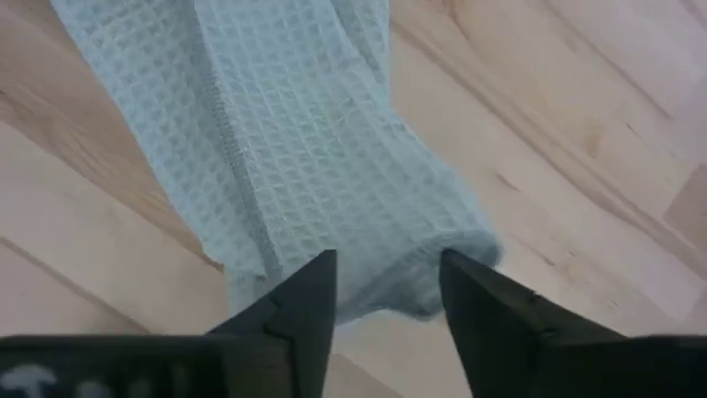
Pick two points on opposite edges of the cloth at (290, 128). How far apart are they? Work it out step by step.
Physical size ≈ 12.1 cm
Edges: (170, 201), (387, 71)
Size in pixels = √((387 - 170)² + (201 - 71)²) = 253 px
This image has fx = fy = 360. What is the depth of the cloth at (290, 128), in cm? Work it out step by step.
Depth = focal length · physical size / size in pixels = 360 · 12.1 / 253 = 17.2 cm
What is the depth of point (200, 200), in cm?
16.4
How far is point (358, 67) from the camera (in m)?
0.168
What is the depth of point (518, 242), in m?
0.202
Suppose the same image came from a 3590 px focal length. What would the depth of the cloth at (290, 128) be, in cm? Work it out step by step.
Depth = focal length · physical size / size in pixels = 3590 · 12.1 / 253 = 171.7 cm
